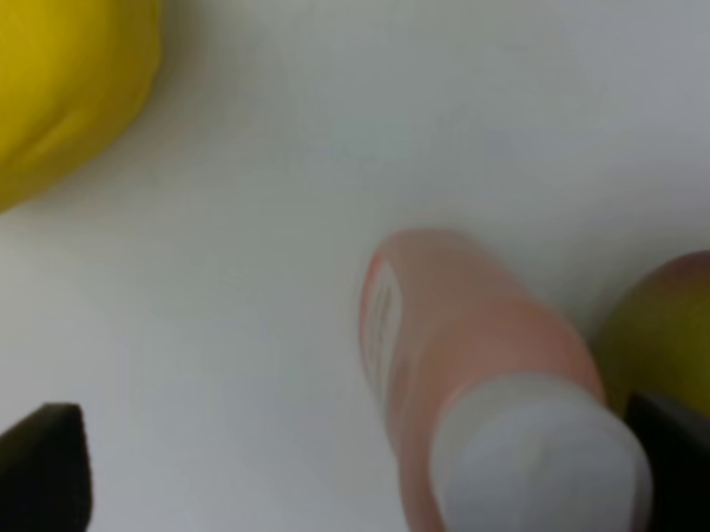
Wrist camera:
- Image up/down needed from the tool axis for the pink white-capped bottle at x=474, y=379: up
- the lemon at x=38, y=72 forward offset from fingertips along the gripper's axis (m): 0.034
- the pink white-capped bottle at x=474, y=379 sideways correction (m): 0.018 right
- the lemon at x=38, y=72 lateral side relative to the gripper: left
